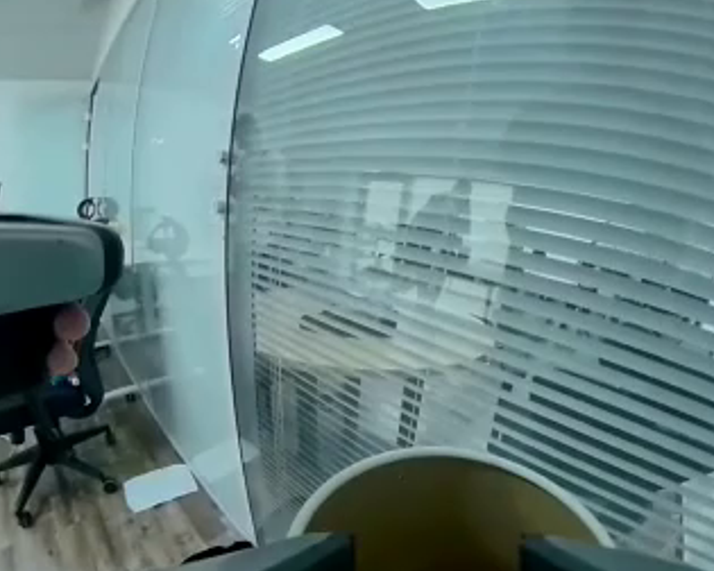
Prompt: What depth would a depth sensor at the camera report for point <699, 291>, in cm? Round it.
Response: 22 centimeters

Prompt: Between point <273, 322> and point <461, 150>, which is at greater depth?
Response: point <273, 322>

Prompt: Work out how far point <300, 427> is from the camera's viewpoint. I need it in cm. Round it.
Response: 65 centimeters

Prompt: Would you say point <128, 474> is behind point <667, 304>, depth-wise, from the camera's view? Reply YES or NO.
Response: YES

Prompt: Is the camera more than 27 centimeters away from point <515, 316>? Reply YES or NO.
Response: YES

